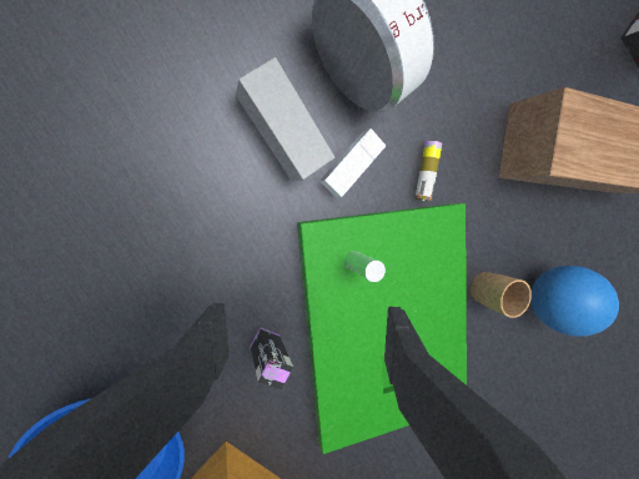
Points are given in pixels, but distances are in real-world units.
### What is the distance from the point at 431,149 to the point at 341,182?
8.9 centimetres

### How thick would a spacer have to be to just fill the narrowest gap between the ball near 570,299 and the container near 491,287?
2.7 centimetres

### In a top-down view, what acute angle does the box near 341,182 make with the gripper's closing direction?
48°

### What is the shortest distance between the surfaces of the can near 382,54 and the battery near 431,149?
5.4 centimetres

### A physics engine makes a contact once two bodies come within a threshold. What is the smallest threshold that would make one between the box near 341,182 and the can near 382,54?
1.3 centimetres

